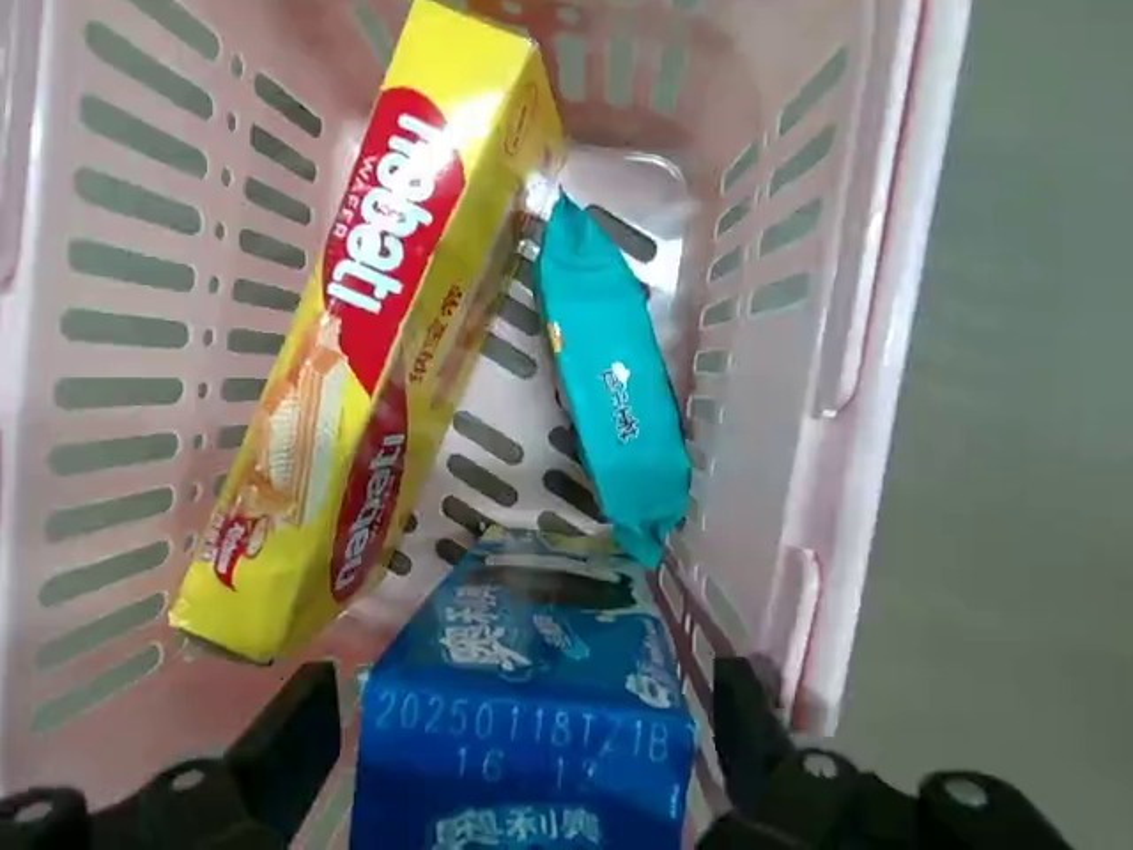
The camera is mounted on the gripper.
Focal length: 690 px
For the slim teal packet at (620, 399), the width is 0.038 metres.
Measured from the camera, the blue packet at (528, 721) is 0.116 metres away.
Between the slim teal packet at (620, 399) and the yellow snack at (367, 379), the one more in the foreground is the yellow snack.
